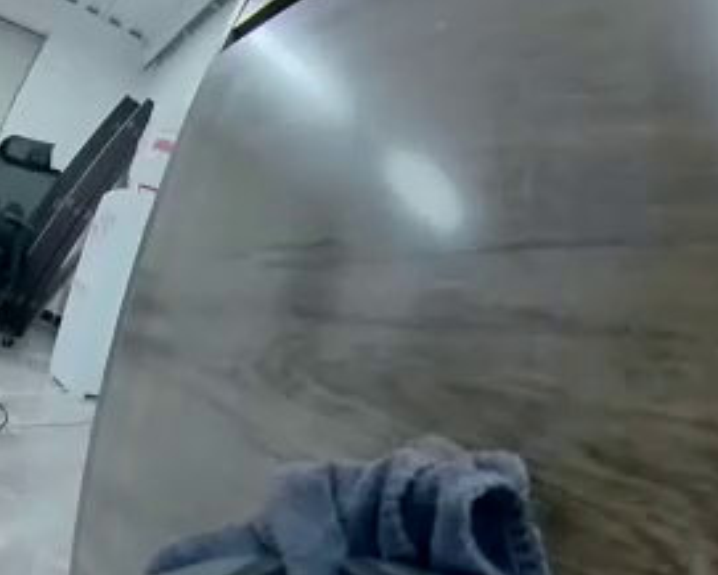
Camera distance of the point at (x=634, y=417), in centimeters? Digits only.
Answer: 7.3
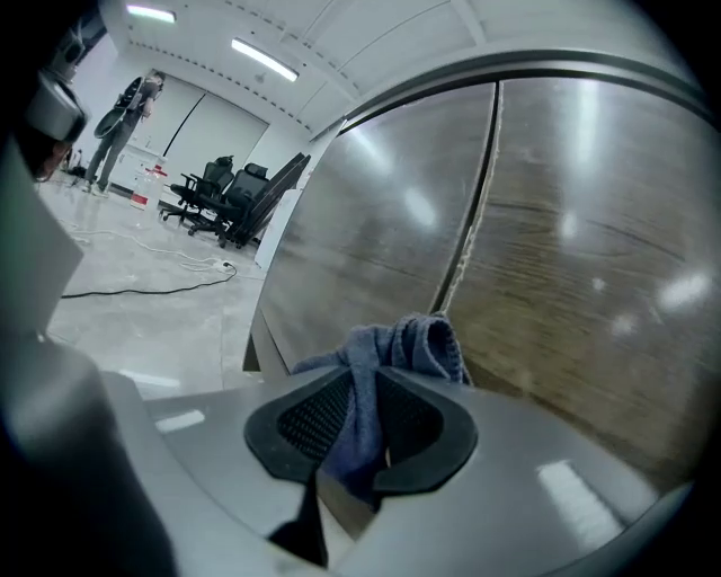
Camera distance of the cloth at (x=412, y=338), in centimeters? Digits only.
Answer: 10.1
